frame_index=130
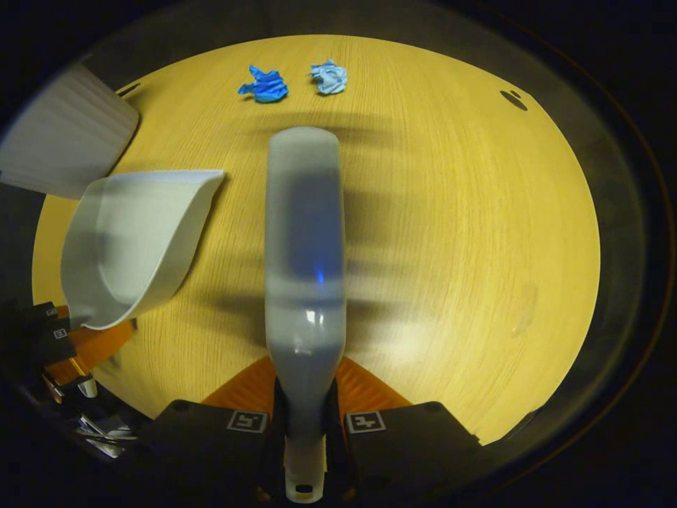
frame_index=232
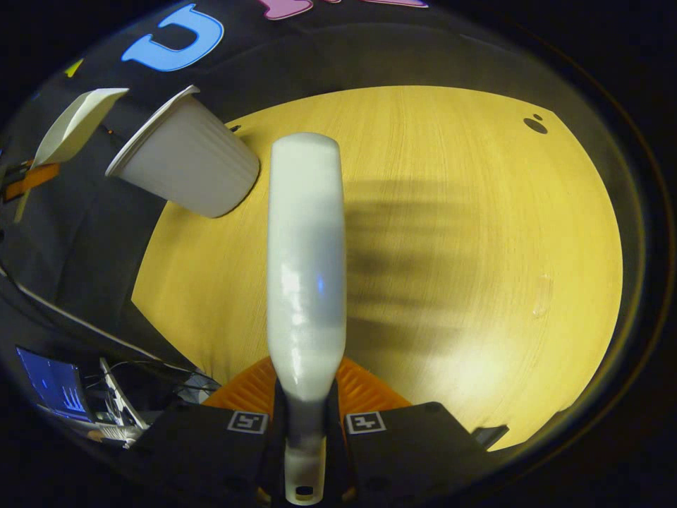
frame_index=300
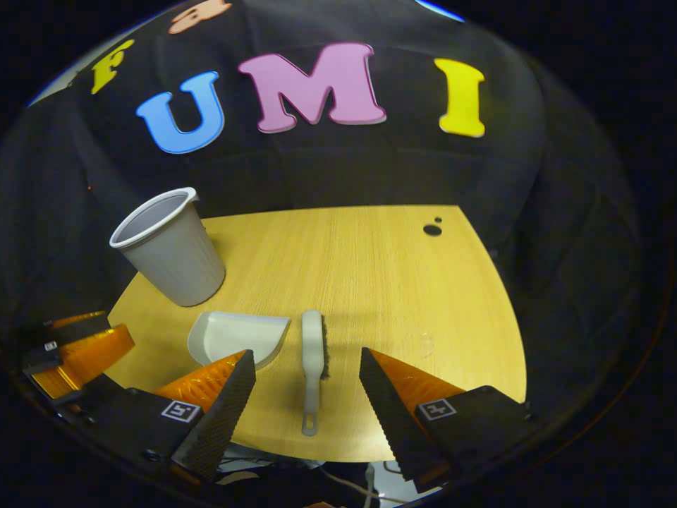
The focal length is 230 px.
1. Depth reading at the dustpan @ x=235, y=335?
327 mm
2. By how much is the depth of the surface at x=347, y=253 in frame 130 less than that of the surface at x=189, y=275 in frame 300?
170 mm
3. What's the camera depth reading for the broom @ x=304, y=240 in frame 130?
91 mm
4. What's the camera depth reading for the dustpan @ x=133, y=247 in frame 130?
156 mm
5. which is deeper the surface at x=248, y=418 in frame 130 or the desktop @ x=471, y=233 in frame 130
The desktop @ x=471, y=233 in frame 130
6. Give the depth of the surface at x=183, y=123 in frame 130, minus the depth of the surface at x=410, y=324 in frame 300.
-170 mm
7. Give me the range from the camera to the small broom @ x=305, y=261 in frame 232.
90 mm
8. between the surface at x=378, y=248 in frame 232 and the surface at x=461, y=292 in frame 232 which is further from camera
The surface at x=378, y=248 in frame 232
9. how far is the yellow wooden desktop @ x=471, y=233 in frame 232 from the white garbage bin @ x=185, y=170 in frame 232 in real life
406 mm
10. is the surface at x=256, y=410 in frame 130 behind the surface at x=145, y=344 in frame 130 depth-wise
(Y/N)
N
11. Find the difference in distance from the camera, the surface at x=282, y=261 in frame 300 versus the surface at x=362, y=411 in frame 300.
237 mm
